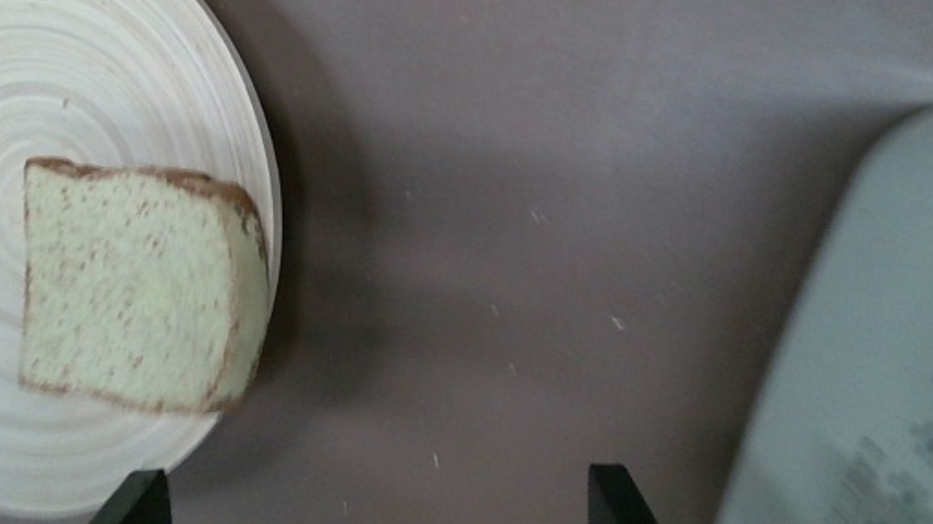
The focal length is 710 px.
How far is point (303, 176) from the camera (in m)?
0.348
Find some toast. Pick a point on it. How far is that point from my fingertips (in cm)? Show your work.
Where the fingertips would meet: pixel (379, 479), depth: about 16.4 cm
Toast: pixel (136, 283), depth: about 32.3 cm
Forward = object depth - fingertip depth = 32.3 - 16.4 = 15.9 cm
Right of the fingertips: about -12.1 cm
Down from the fingertips: about -3.1 cm
Distance = sqrt(forward^2 + right^2 + down^2) = sqrt(15.9^2 + (-12.1)^2 + (-3.1)^2) = 20.2 cm
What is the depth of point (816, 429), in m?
0.227
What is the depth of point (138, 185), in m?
0.321
